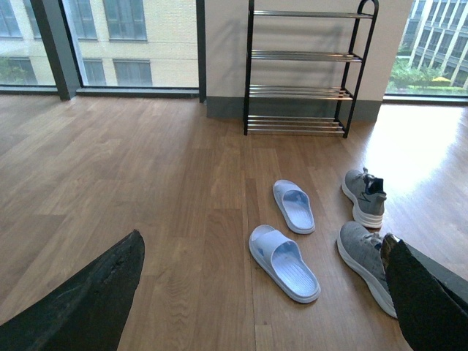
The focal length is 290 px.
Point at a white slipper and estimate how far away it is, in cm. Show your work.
Location: (276, 254)
Edge pixels: (255, 229), (317, 297)
Size in the image = √((317 - 255)² + (297 - 229)²) = 92 px
Actual size ≈ 22.3 cm
Distance = focal length × actual size / size in the image = 290 × 22.3 / 92 = 70.3 cm
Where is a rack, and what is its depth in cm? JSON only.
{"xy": [260, 124], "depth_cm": 150.2}
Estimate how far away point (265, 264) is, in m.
0.71
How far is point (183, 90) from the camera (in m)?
1.92
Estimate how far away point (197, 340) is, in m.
0.58
